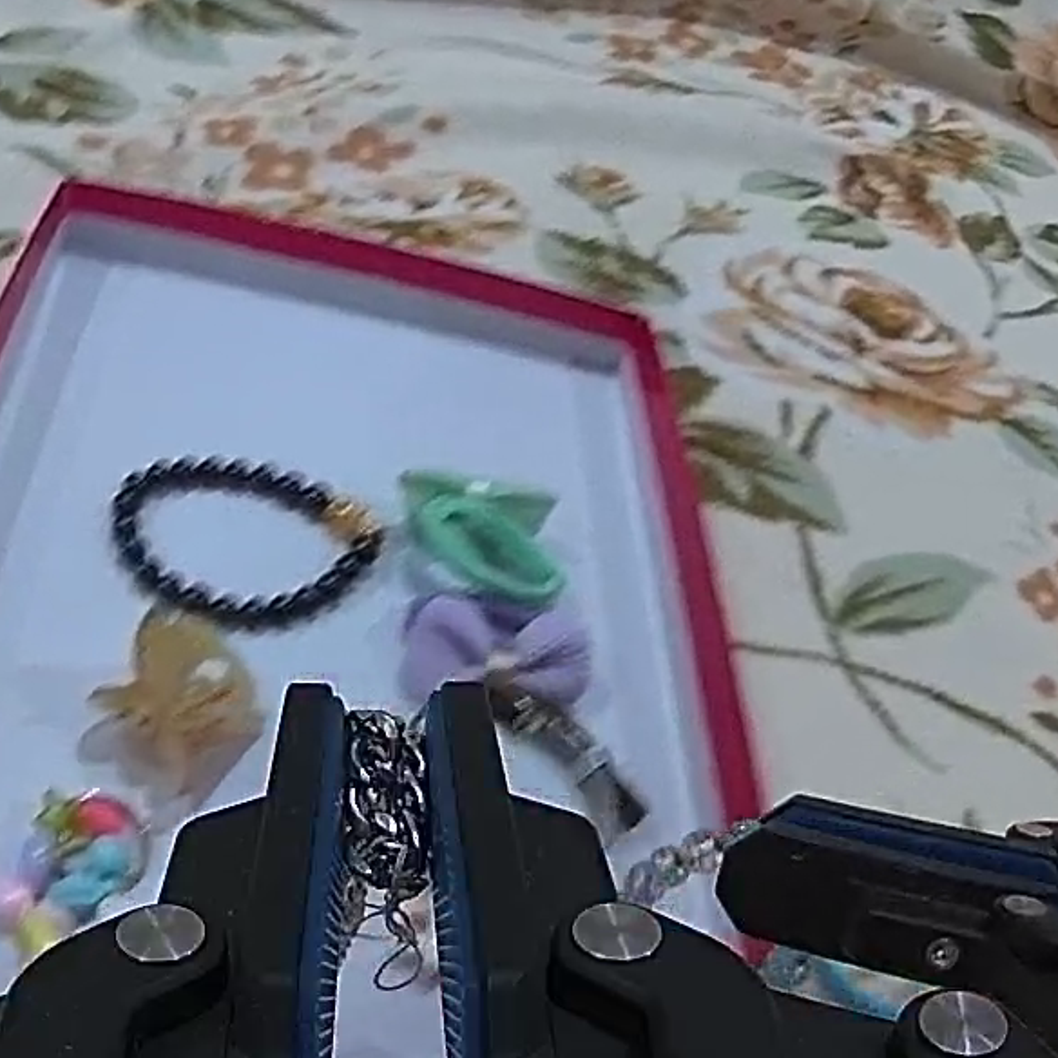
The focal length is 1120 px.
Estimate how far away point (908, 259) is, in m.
0.53
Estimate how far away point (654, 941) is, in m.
0.08
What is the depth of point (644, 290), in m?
0.45
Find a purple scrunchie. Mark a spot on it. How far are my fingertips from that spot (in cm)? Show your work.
Where the fingertips would meet: at (383, 723), depth ≈ 13.1 cm
Purple scrunchie: at (453, 629), depth ≈ 28.4 cm
Forward = object depth - fingertip depth = 28.4 - 13.1 = 15.3 cm
Right of the fingertips ≈ 1.8 cm
Down from the fingertips ≈ 1.6 cm
Total distance = sqrt(forward^2 + right^2 + down^2) = sqrt(15.3^2 + 1.8^2 + 1.6^2) = 15.5 cm
